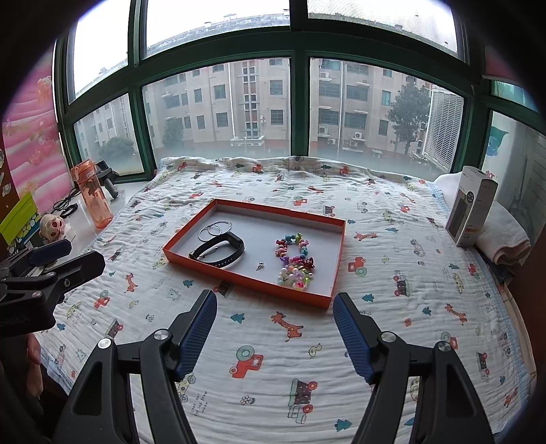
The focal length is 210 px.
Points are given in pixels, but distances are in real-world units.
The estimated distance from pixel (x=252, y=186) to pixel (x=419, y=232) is forty-five centimetres.
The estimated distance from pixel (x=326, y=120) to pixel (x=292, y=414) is seventy centimetres.
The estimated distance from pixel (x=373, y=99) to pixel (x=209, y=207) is fifty-eight centimetres.
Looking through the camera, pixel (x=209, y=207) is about forty-seven centimetres away.
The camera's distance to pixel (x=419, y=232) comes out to forty centimetres.
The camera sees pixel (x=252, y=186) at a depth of fifty-eight centimetres.
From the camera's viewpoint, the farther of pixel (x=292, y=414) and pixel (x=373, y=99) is pixel (x=373, y=99).
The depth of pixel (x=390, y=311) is twenty-six centimetres.
